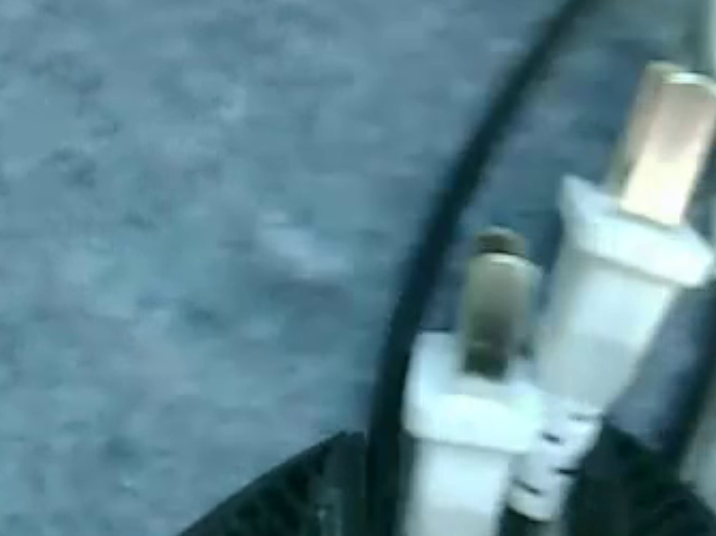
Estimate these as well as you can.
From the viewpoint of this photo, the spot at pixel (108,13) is 0.13 m away.
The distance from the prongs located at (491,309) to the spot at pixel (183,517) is 0.05 m.
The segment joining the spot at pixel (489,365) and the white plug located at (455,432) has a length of 0.01 m.
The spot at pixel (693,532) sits 0.10 m from the camera.
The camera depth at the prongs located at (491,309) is 0.11 m.
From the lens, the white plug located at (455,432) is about 0.12 m away.
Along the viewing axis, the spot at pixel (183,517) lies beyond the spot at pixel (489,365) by 0.02 m.
